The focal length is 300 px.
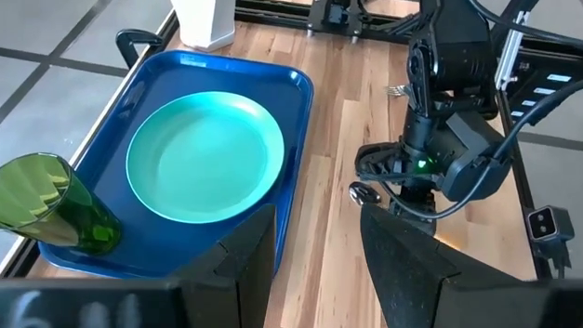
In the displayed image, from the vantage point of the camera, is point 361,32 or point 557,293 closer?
point 557,293

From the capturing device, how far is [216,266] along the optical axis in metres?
0.06

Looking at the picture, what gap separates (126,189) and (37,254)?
0.15 meters

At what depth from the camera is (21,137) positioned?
5.327ft

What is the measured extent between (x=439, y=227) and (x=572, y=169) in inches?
60.32

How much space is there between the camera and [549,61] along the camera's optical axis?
697mm

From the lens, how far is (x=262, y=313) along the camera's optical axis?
0.08 meters

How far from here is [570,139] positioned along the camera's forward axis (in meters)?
1.56

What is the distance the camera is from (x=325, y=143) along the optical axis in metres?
0.56

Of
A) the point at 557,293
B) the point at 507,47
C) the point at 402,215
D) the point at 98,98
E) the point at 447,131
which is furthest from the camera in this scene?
the point at 98,98

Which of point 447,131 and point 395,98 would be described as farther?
point 395,98

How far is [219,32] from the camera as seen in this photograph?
660mm

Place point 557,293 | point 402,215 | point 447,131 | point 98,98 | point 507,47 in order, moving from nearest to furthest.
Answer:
1. point 557,293
2. point 447,131
3. point 402,215
4. point 507,47
5. point 98,98

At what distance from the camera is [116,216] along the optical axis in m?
0.47

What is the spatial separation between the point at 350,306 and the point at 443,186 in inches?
8.68

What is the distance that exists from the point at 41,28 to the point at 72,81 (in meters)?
0.65

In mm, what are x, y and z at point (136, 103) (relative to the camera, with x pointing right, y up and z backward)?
(-306, 119, -595)

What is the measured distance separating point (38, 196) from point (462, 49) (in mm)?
503

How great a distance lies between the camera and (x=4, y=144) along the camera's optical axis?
159.6 centimetres

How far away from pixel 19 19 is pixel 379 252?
302.8 cm

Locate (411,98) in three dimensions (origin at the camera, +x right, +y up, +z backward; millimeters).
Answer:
(132, 73, -329)

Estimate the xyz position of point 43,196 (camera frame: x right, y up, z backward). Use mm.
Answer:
(-303, -40, -367)

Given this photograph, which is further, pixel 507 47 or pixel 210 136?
pixel 507 47
